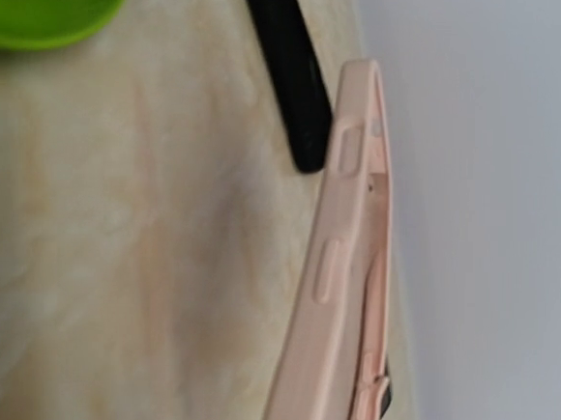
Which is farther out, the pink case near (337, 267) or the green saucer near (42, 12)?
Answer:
The green saucer.
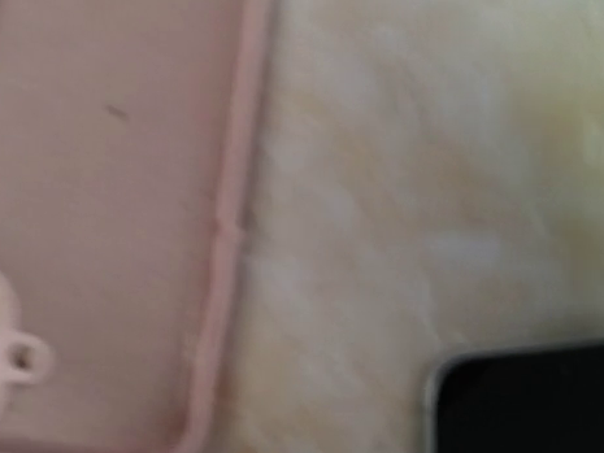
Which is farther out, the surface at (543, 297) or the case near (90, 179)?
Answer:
The surface at (543, 297).
